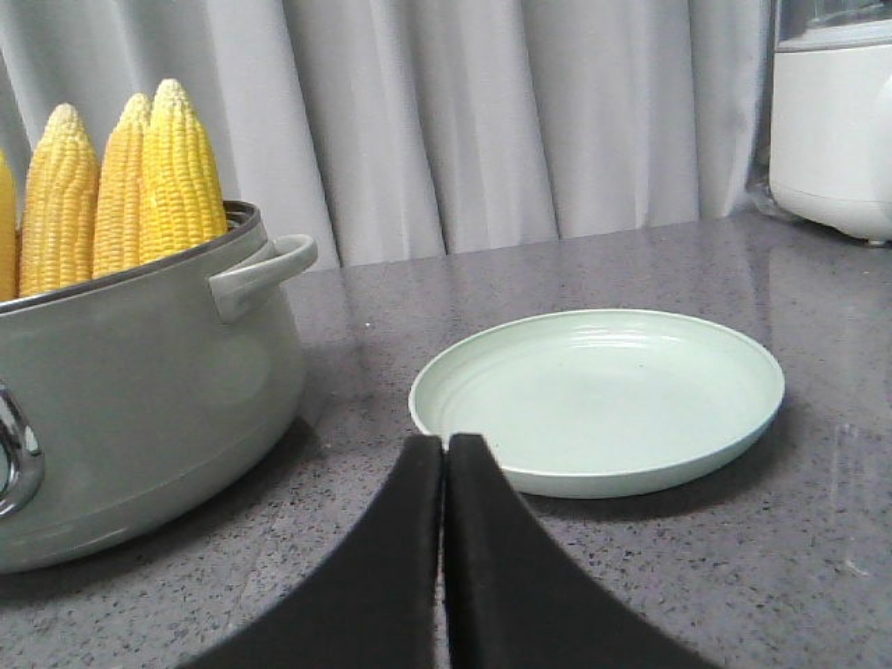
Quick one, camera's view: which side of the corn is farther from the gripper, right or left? left
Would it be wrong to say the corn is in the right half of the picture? yes
